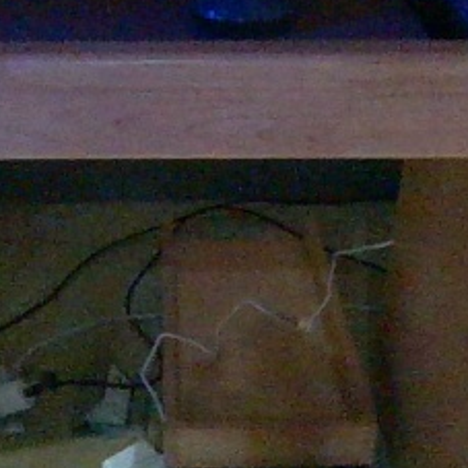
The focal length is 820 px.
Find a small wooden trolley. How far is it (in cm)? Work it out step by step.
Location: (262, 368)
Endpoints: (161, 351), (357, 345)
Apparent size = sqrt((357 - 161)^2 + (351 - 345)^2) = 196 px
Physical size ≈ 25.5 cm
Distance = focal length * physical size / apparent size = 820 * 25.5 / 196 = 106.7 cm
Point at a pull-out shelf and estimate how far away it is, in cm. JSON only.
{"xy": [36, 97], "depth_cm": 34.8}
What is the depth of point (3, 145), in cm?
35.8
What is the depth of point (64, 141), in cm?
35.8
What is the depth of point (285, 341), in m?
1.107
